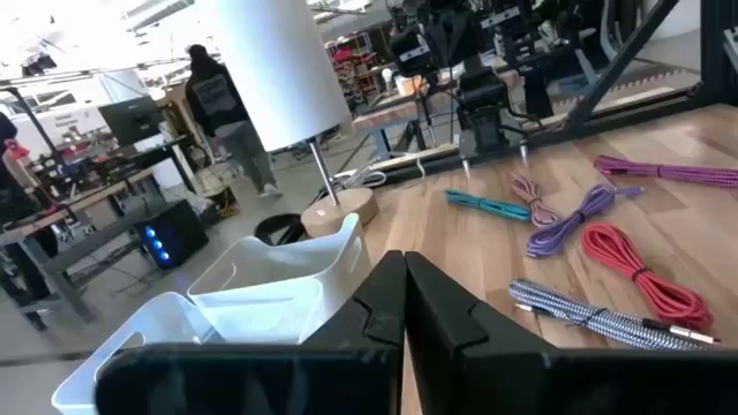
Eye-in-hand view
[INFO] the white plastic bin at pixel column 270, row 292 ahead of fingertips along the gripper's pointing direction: 0.230 m
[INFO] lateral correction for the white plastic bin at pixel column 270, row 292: left
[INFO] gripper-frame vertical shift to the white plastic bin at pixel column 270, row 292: 0.151 m down
